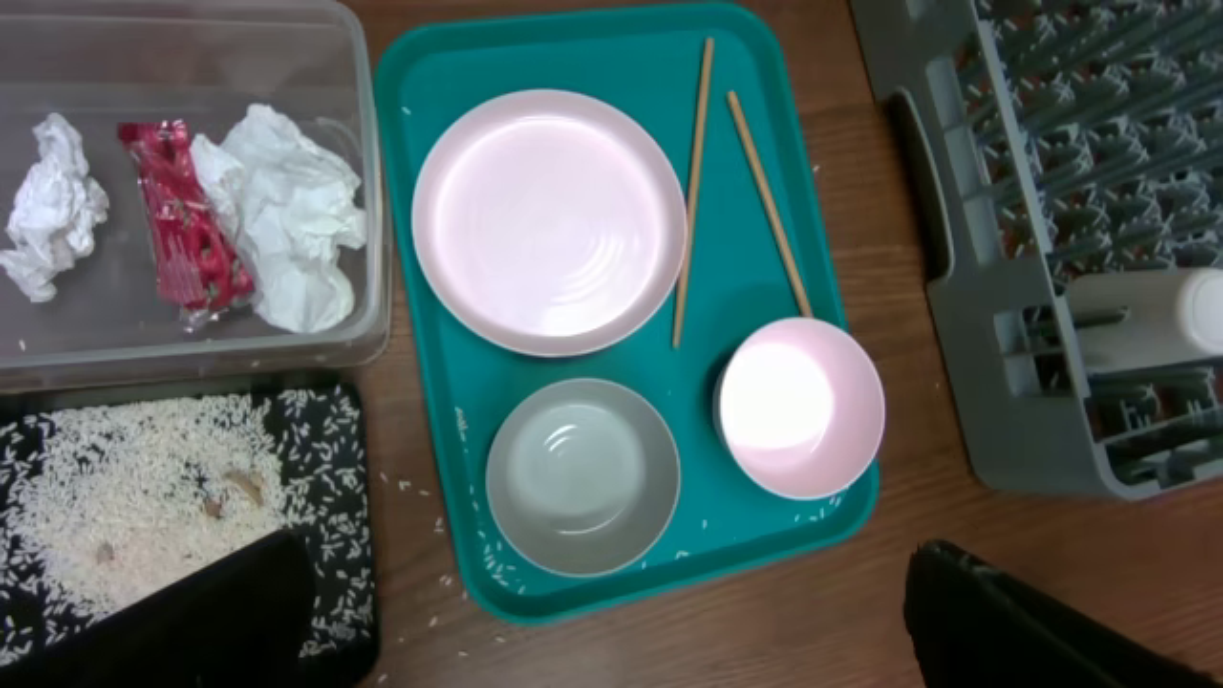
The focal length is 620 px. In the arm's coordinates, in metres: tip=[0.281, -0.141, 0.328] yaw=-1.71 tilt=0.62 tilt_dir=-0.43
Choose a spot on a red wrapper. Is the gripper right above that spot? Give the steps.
Red wrapper: at (205, 283)
Where the gripper would land: (510, 460)
Offset right in the image ≈ -0.185 m
Offset up in the image ≈ 0.103 m
Image right, in the arm's axes = (cos(yaw), sin(yaw)) = (cos(-1.71), sin(-1.71)) = (-0.139, -0.990)
Image up, in the arm's axes = (-sin(yaw), cos(yaw)) = (0.990, -0.139)
Move = offset right · image right + offset up · image up = -0.185 · (-0.139, -0.990) + 0.103 · (0.990, -0.139) = (0.128, 0.169) m
Goal = tip + move = (0.281, -0.141) + (0.128, 0.169) = (0.409, 0.028) m
Distance to move = √(0.128² + 0.169²) = 0.212 m
Lined up (within 0.02 m)? 0.212 ≥ 0.02, so no
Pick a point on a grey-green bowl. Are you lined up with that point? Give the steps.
Grey-green bowl: at (583, 457)
Where the gripper would land: (510, 460)
Offset right in the image ≈ 0.050 m
Offset up in the image ≈ 0.002 m
Image right, in the arm's axes = (cos(yaw), sin(yaw)) = (cos(-1.71), sin(-1.71)) = (-0.139, -0.990)
Image up, in the arm's axes = (-sin(yaw), cos(yaw)) = (0.990, -0.139)
Move = offset right · image right + offset up · image up = 0.050 · (-0.139, -0.990) + 0.002 · (0.990, -0.139) = (-0.005, -0.050) m
Goal = tip + move = (0.281, -0.141) + (-0.005, -0.050) = (0.276, -0.191) m
Distance to move = √((-0.005)² + (-0.050)²) = 0.050 m
Lined up (within 0.02 m)? 0.050 ≥ 0.02, so no
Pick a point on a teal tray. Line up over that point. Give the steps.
Teal tray: at (618, 56)
Where the gripper would land: (510, 460)
Offset right in the image ≈ 0.070 m
Offset up in the image ≈ 0.297 m
Image right, in the arm's axes = (cos(yaw), sin(yaw)) = (cos(-1.71), sin(-1.71)) = (-0.139, -0.990)
Image up, in the arm's axes = (-sin(yaw), cos(yaw)) = (0.990, -0.139)
Move = offset right · image right + offset up · image up = 0.070 · (-0.139, -0.990) + 0.297 · (0.990, -0.139) = (0.284, -0.111) m
Goal = tip + move = (0.281, -0.141) + (0.284, -0.111) = (0.565, -0.252) m
Distance to move = √(0.284² + (-0.111)²) = 0.305 m
Lined up before the move (within 0.02 m)? 0.305 ≥ 0.02, so no
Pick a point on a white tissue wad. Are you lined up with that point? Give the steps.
White tissue wad: at (62, 201)
Where the gripper would land: (510, 460)
Offset right in the image ≈ -0.260 m
Offset up in the image ≈ 0.144 m
Image right, in the arm's axes = (cos(yaw), sin(yaw)) = (cos(-1.71), sin(-1.71)) = (-0.139, -0.990)
Image up, in the arm's axes = (-sin(yaw), cos(yaw)) = (0.990, -0.139)
Move = offset right · image right + offset up · image up = -0.260 · (-0.139, -0.990) + 0.144 · (0.990, -0.139) = (0.179, 0.237) m
Goal = tip + move = (0.281, -0.141) + (0.179, 0.237) = (0.460, 0.096) m
Distance to move = √(0.179² + 0.237²) = 0.297 m
Lined up (within 0.02 m)? 0.297 ≥ 0.02, so no
